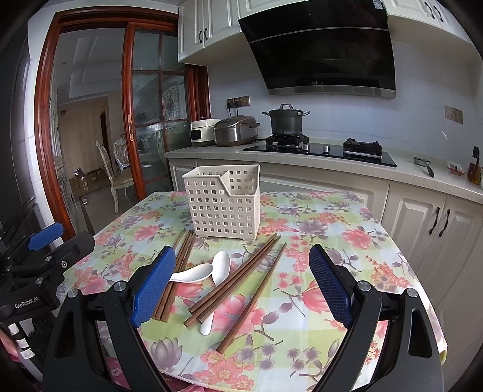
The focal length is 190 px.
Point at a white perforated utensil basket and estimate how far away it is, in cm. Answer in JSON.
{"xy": [223, 195], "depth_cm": 36.2}
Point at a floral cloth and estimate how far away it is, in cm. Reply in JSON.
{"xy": [287, 342], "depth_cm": 18.0}
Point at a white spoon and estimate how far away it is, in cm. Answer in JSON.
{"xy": [196, 274], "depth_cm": 29.7}
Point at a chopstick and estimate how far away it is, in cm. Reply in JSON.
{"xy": [234, 331], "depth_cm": 19.8}
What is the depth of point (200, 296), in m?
0.262
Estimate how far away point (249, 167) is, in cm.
41.1
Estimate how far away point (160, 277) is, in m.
0.091
